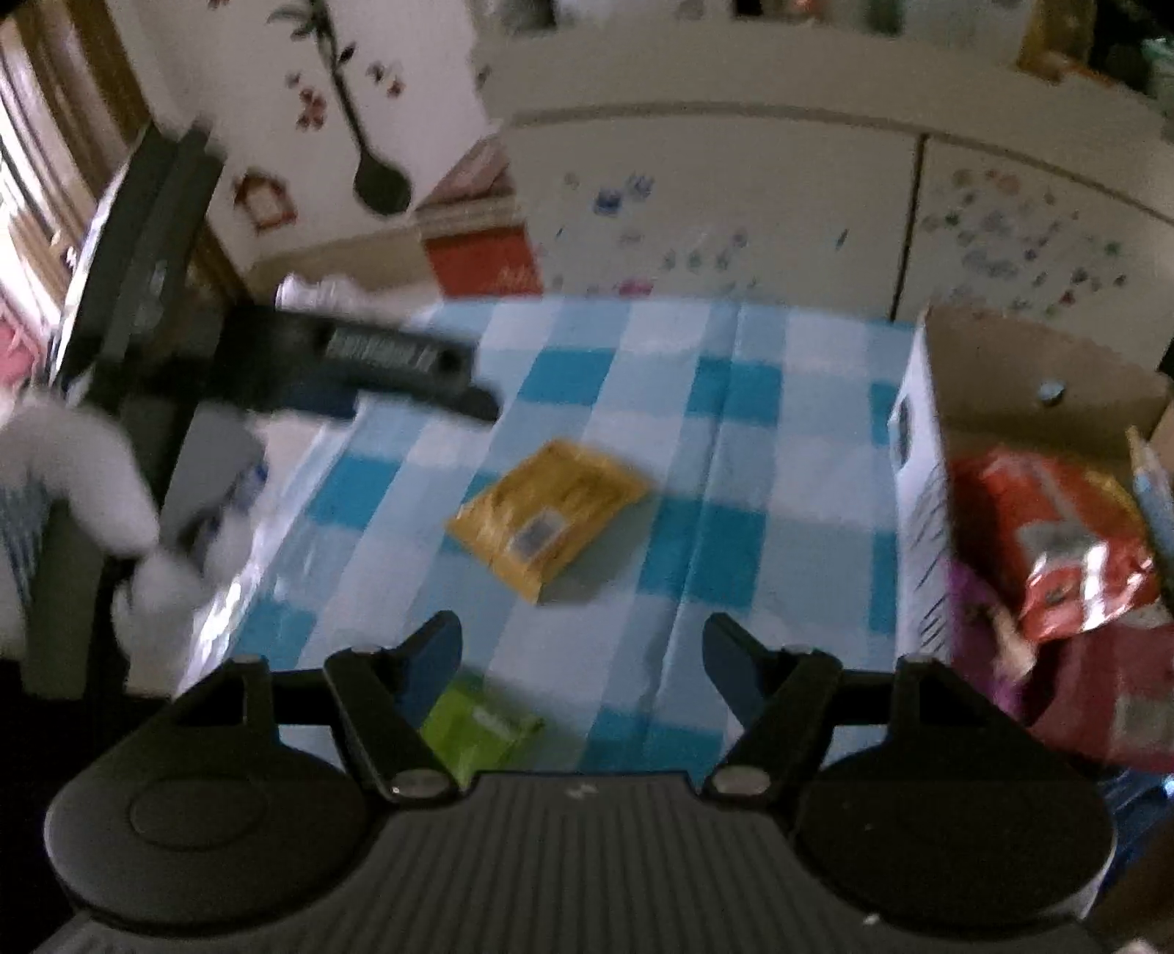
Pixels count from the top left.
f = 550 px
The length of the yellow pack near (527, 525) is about 8.6 cm.
